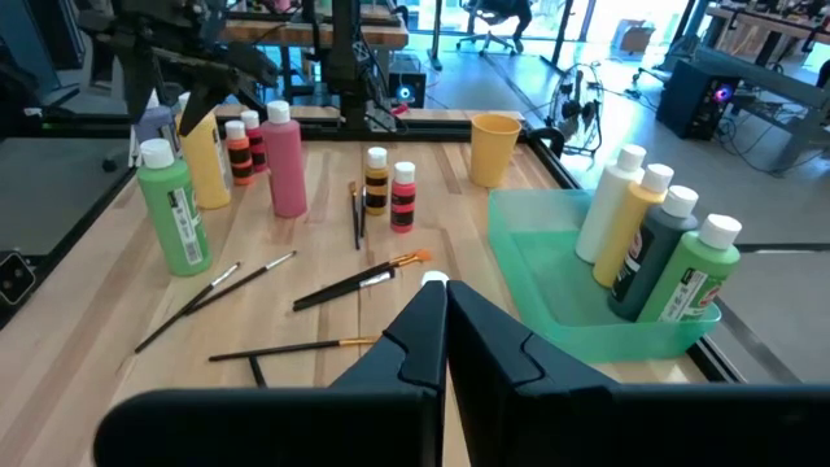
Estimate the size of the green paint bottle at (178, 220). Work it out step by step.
Physical size ≈ 16.3 cm
Edges: (151, 139), (196, 273)
Apparent size = √((196 - 151)² + (273 - 139)²) = 141 px
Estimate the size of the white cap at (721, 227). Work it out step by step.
Physical size ≈ 3.1 cm
Edges: (712, 246), (727, 216)
Apparent size = √((727 - 712)² + (246 - 216)²) = 34 px
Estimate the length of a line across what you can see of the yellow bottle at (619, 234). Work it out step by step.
Physical size ≈ 16.4 cm
Edges: (594, 277), (663, 164)
Apparent size = √((663 - 594)² + (277 - 164)²) = 132 px
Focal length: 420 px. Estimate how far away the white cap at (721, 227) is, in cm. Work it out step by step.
Distance = focal length × physical size / apparent size = 420 × 3.1 / 34 = 38.3 cm
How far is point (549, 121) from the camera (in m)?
2.564
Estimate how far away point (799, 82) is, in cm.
251.2
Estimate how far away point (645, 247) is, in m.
0.441
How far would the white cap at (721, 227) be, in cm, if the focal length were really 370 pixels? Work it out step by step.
Distance = focal length × physical size / apparent size = 370 × 3.1 / 34 = 33.7 cm
